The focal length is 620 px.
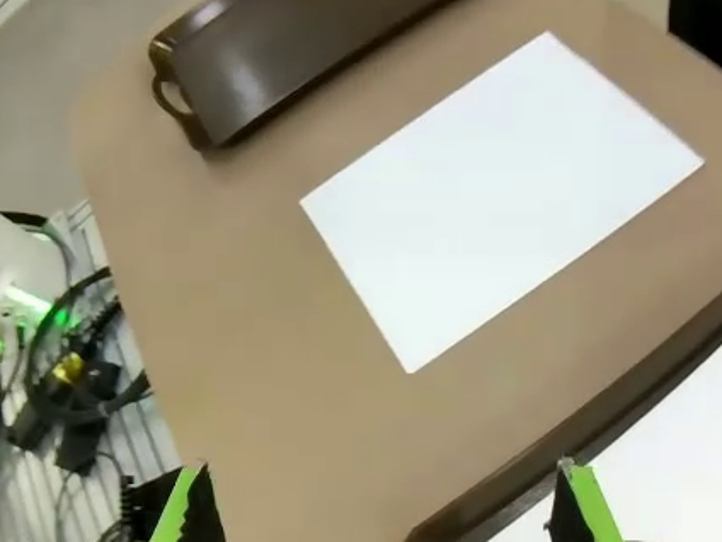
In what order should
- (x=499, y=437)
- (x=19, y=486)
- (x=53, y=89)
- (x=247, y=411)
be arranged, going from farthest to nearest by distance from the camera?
1. (x=53, y=89)
2. (x=19, y=486)
3. (x=247, y=411)
4. (x=499, y=437)

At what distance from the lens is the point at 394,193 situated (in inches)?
21.22

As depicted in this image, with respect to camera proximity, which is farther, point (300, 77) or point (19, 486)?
point (19, 486)

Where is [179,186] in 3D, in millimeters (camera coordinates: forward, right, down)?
(649, -198, -93)

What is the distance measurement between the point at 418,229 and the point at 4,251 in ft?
1.93

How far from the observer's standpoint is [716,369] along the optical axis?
370mm

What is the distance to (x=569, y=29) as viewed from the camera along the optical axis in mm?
559

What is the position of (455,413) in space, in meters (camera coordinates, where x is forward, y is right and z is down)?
(0.431, 0.068, 0.102)

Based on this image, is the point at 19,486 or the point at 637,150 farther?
the point at 19,486

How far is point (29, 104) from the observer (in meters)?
2.80

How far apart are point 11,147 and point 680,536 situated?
3143 millimetres

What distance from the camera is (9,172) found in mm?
2559

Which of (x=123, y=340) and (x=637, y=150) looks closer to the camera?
(x=637, y=150)

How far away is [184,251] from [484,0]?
1.359ft

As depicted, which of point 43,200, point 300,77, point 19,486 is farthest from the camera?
point 43,200

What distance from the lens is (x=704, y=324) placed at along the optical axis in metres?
0.37

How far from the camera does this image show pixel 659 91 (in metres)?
0.49

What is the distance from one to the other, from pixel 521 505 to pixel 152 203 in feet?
1.61

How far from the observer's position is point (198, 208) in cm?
62.1

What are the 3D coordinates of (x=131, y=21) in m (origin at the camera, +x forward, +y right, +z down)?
(2.783, -1.159, -1.264)

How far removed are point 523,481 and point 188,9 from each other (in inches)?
30.40

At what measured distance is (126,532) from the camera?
1.924 ft

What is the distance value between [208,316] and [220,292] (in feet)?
0.08
